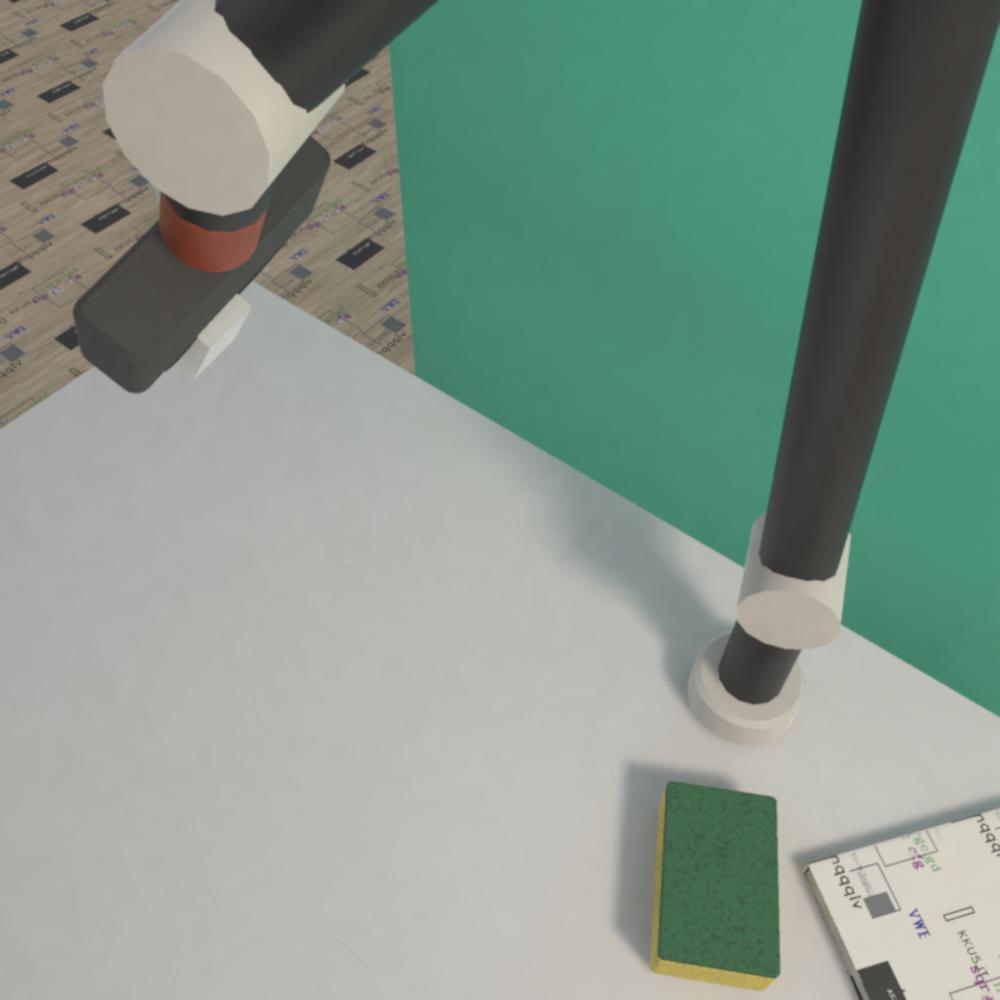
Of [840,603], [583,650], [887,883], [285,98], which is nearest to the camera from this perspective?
[285,98]

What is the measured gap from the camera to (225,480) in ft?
2.674

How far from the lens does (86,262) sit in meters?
1.959

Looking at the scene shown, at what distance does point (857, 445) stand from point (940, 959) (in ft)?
1.093

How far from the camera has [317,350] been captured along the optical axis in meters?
0.913

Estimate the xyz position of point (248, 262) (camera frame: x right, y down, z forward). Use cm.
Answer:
(-12.0, -11.3, 46.4)

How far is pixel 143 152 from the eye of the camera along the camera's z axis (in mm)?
323

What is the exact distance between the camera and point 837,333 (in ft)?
1.342

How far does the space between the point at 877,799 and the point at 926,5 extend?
1.674 ft

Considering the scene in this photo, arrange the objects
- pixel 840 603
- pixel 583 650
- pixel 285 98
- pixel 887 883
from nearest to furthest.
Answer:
pixel 285 98, pixel 840 603, pixel 887 883, pixel 583 650

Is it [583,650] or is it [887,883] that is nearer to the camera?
[887,883]

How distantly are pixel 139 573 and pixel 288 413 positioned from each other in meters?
0.194

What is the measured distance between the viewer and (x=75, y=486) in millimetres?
809

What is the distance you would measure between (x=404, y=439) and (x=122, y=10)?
2.362 metres

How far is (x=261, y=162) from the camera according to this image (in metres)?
0.311

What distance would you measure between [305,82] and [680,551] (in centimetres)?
53.7

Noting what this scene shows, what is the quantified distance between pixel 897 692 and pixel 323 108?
22.48 inches

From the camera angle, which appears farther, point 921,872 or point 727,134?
point 727,134

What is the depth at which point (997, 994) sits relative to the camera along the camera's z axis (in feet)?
1.850

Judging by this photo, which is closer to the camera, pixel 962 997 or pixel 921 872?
pixel 962 997

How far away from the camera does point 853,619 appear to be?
1124mm

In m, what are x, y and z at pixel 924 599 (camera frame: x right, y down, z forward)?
(0.450, 0.105, 1.032)

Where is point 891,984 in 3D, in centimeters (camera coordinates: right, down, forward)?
(22.8, 28.2, 56.7)
